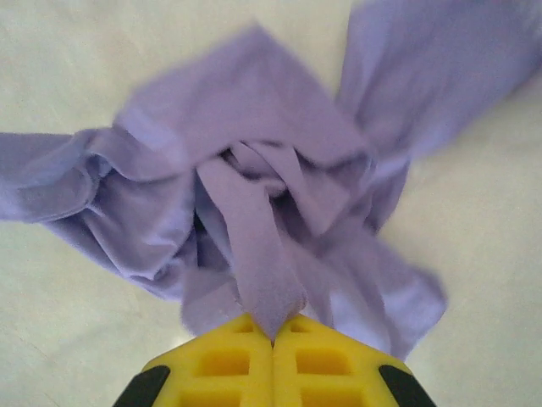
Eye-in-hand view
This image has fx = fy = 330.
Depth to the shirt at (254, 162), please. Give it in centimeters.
Approximately 25.6 centimeters.
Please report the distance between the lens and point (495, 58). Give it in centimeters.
About 25.8 centimeters.
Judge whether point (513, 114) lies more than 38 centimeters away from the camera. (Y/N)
N
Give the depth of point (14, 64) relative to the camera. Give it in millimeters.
Somewhere near 373 millimeters.
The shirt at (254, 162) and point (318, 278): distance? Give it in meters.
Around 0.098 meters.
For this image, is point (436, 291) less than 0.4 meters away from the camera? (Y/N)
Y
